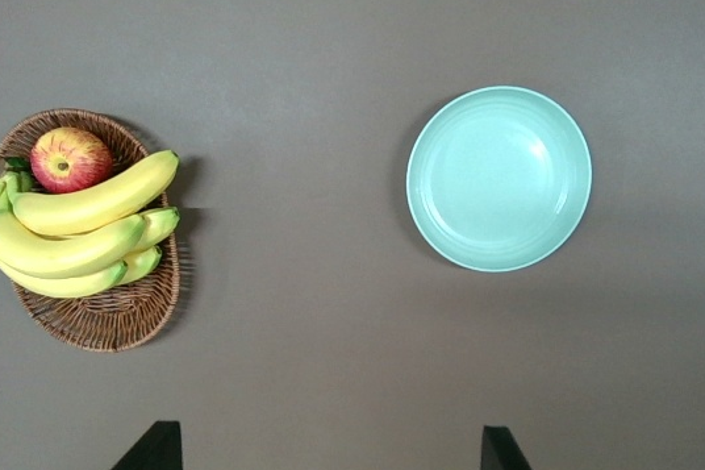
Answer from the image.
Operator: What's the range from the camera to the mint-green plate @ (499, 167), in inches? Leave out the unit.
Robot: 22.2
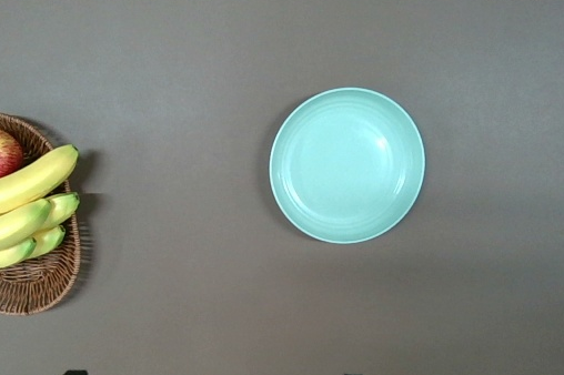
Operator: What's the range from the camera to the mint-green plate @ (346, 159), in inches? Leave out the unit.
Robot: 22.4
